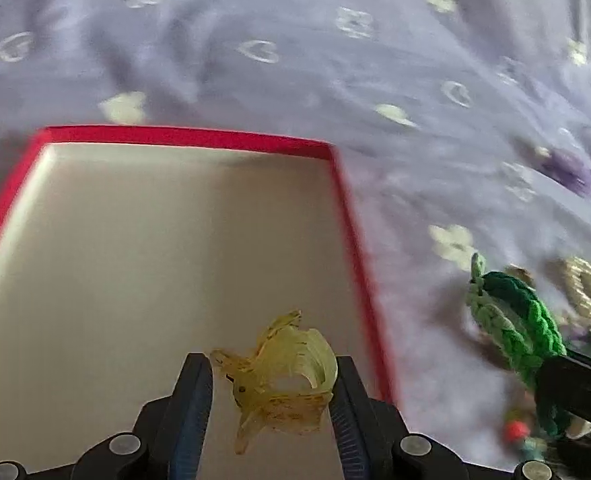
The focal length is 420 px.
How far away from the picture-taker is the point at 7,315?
0.175 meters

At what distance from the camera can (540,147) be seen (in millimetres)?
463

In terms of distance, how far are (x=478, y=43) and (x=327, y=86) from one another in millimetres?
277

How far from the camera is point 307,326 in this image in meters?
0.216

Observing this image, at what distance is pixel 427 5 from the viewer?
45.6 centimetres

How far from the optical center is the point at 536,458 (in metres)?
0.183

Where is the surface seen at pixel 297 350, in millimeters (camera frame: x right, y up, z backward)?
(1, -29, -108)

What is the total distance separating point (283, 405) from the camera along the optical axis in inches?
4.02

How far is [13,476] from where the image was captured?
0.059 meters

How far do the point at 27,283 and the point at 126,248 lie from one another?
0.202 feet

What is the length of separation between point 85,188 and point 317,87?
0.223 m

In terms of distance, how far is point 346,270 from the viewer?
235 mm

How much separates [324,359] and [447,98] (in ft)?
1.377

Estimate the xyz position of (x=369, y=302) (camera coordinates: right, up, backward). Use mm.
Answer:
(37, -31, -205)

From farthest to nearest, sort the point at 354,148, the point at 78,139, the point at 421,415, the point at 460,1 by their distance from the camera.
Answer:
the point at 460,1, the point at 354,148, the point at 78,139, the point at 421,415

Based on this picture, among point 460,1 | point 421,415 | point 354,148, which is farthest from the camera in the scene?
point 460,1

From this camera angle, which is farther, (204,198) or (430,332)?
(204,198)

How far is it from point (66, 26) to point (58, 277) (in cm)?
26.7

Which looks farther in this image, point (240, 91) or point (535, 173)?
point (535, 173)

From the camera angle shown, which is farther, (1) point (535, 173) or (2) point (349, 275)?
(1) point (535, 173)

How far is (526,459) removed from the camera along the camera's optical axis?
0.186 meters

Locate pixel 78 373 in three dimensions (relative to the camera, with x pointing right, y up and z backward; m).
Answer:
(-0.101, -0.062, -0.169)

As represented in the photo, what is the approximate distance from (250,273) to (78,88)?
0.746 ft
